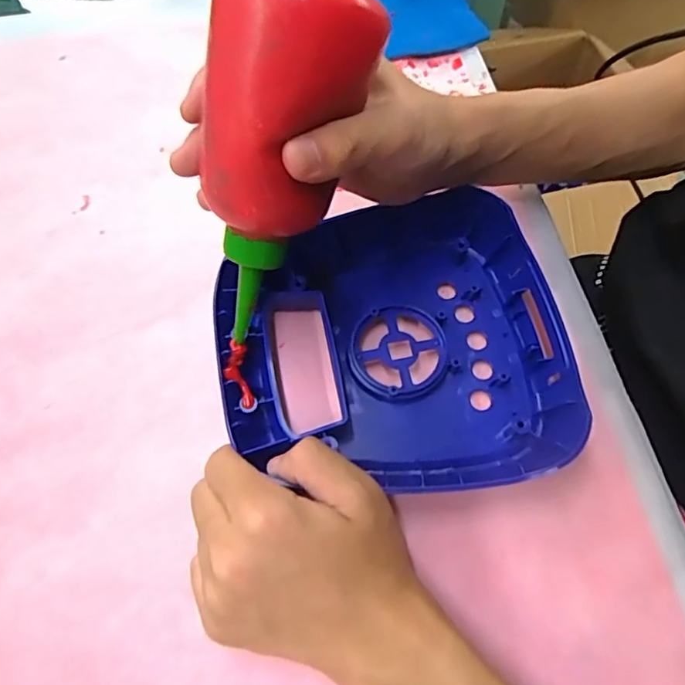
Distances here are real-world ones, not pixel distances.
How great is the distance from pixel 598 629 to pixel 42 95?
19.40 inches

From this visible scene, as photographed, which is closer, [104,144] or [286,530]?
[286,530]

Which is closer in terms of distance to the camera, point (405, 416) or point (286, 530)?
point (286, 530)

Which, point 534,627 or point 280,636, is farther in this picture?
point 534,627

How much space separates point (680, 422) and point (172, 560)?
0.33 m

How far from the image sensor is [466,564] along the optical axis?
26.8 cm

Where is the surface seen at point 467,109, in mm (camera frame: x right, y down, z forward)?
(63, -118, 277)

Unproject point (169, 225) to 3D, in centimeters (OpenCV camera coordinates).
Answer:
(-11.1, -7.6, 35.4)

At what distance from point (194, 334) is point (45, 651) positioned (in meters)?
0.17

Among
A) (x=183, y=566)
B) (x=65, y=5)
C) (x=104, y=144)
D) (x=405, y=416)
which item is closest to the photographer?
(x=183, y=566)

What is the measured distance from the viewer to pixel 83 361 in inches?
12.44

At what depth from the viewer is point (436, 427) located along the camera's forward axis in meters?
0.30

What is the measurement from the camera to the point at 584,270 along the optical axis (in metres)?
0.46

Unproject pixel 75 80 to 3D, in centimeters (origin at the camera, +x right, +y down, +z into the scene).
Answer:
(-19.9, -19.5, 41.2)

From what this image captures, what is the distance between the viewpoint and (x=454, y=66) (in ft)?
1.39

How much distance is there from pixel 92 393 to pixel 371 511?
0.18 meters

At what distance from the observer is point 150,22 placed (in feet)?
1.43

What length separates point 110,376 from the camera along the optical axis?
1.026 feet

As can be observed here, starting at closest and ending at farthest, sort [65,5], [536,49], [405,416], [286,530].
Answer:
1. [286,530]
2. [405,416]
3. [65,5]
4. [536,49]

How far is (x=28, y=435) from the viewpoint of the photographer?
297 millimetres

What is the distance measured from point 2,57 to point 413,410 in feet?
1.34

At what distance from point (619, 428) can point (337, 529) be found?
0.18 meters

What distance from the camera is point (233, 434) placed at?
10.49 inches
